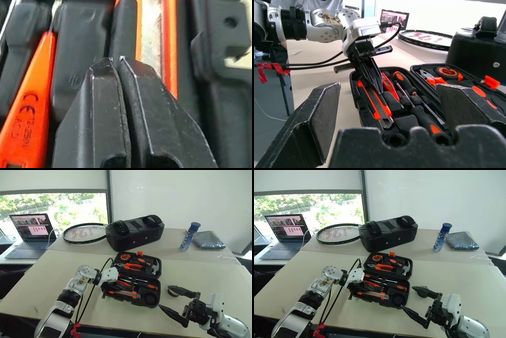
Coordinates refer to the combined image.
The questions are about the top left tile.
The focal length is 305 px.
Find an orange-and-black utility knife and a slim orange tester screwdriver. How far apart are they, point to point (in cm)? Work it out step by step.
Orange-and-black utility knife: at (149, 20), depth ≈ 12.2 cm
Slim orange tester screwdriver: at (18, 138), depth ≈ 10.4 cm
Difference in the image plane ≈ 6.4 cm
Depth difference = 12.2 − 10.4 = 1.8 cm
Total distance = √(difference in the image plane² + depth difference²) = √(6.4² + 1.8²) = 6.6 cm
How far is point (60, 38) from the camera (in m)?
0.12
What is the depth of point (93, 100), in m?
0.07
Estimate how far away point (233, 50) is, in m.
0.10
